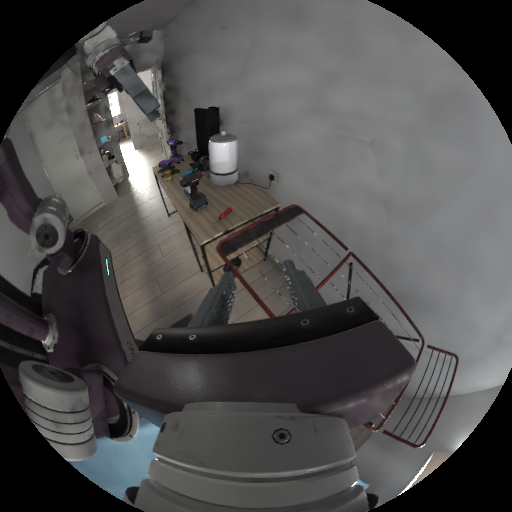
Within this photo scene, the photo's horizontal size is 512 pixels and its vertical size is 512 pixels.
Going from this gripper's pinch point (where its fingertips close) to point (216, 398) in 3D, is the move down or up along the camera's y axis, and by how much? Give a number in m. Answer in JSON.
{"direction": "down", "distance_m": 0.019}

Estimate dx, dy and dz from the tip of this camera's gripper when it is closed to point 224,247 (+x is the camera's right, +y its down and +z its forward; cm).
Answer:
(-11.4, -5.2, 39.6)

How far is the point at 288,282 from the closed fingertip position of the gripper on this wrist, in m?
0.047

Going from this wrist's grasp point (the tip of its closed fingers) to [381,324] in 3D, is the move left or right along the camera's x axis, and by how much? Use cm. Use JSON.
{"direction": "right", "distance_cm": 4.3}

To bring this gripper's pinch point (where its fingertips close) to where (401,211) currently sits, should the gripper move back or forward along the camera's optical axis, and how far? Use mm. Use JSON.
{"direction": "forward", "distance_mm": 330}

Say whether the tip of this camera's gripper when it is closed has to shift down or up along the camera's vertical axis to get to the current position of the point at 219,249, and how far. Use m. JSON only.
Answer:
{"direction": "up", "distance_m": 0.045}

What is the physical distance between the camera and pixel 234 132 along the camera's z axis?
1.093 metres

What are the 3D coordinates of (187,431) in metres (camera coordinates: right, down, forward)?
(-0.015, 0.039, 0.020)

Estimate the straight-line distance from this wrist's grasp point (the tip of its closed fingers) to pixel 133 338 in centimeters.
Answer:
29.0

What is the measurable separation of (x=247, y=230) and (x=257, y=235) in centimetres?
4.4

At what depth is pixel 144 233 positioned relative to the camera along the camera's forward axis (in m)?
1.680

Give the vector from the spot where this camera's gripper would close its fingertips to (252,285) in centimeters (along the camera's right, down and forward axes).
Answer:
(-3.4, 24.0, 129.5)

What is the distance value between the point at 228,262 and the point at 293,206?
1.361ft

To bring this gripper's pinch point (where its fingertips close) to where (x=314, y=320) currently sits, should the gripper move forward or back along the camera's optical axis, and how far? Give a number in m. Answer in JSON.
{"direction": "back", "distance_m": 0.122}

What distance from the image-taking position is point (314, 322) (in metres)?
0.062

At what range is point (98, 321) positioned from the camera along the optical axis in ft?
0.615

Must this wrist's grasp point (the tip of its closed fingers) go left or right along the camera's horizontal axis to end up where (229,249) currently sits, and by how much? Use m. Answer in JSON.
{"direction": "left", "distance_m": 0.095}

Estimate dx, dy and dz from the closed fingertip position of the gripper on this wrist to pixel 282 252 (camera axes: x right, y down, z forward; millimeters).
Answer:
(229, -53, 1281)

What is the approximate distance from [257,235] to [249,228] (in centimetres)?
4.6

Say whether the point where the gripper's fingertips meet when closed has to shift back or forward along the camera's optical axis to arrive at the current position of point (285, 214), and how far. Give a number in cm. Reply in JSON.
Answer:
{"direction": "forward", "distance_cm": 52.1}
